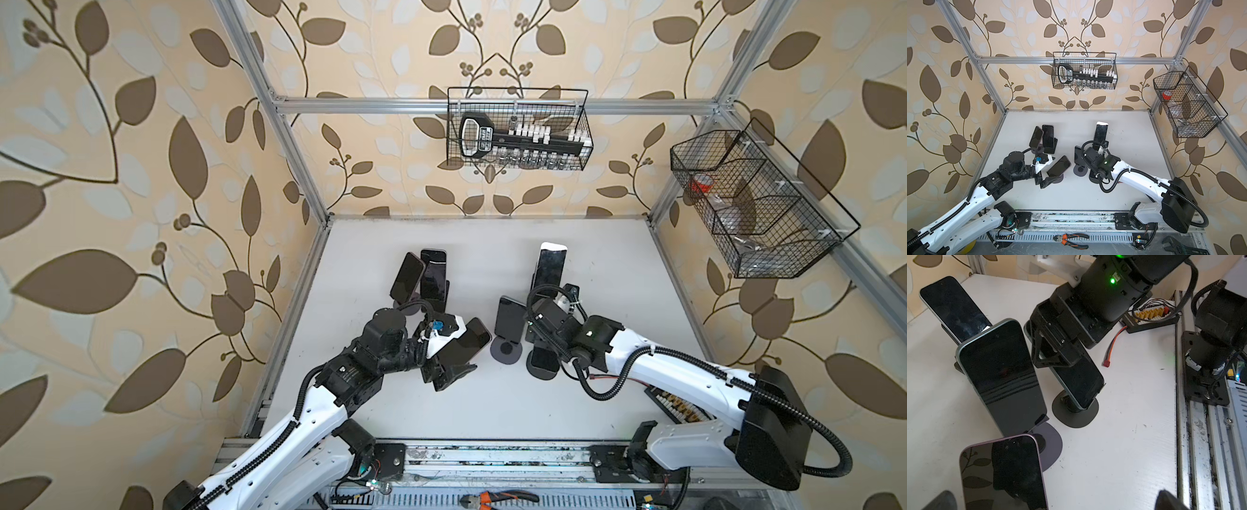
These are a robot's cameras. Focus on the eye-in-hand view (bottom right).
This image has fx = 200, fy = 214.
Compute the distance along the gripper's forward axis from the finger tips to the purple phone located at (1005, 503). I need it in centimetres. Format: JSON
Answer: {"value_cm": 5.1}
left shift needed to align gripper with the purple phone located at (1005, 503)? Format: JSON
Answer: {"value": true}
